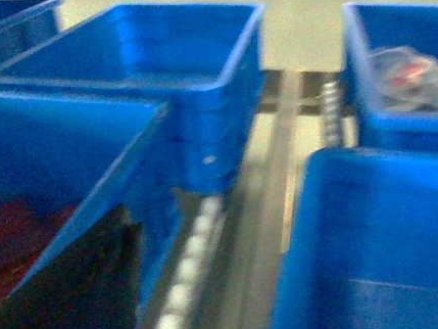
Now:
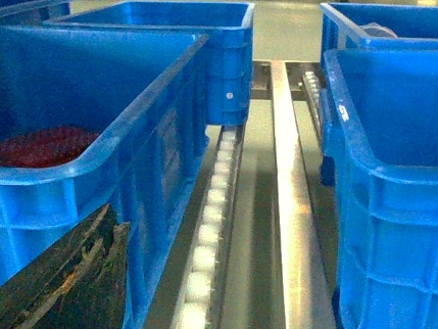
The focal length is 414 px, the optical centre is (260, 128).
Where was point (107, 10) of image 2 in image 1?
[88, 25]
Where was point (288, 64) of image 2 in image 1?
[306, 74]
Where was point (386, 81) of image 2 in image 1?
[397, 191]
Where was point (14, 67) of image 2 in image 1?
out of view
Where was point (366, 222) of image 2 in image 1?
out of view
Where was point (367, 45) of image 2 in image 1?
[378, 122]
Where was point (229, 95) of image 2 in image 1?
[208, 160]
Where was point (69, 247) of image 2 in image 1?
on the gripper
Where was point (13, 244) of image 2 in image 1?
out of view
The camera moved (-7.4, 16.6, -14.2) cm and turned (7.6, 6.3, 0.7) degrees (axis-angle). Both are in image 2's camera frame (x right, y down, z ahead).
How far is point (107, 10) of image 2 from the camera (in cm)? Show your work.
Same point in image 1: (88, 25)
Lens distortion: small
Without the rotation = (88, 25) rotated by (-7.6, -6.3, -0.7) degrees = (36, 80)
Disparity in x = 36 - 107 = -71 px
Pixels from centre = 36 - 260 = -224 px
Depth = (focal length * move right - pixels from centre * move ahead) / disparity = (414 * (-7.4) - (-224) * (-14.2)) / (-71) = (-3063.6 - 3180.8) / (-71) = -6244.4 / (-71) = 87.9 cm
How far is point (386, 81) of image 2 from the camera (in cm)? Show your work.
Same point in image 1: (397, 191)
Lens distortion: small
Without the rotation = (397, 191) rotated by (-7.6, -6.3, -0.7) degrees = (352, 244)
Disparity in y = 244 - 81 = 163 px
Pixels from centre = 244 - 128 = 116 px
Depth = (focal length * move down - pixels from centre * move ahead) / disparity = (414 * 16.6 - 116 * (-14.2)) / 163 = (6872.4 - (-1647.2)) / 163 = 8519.6 / 163 = 52.3 cm
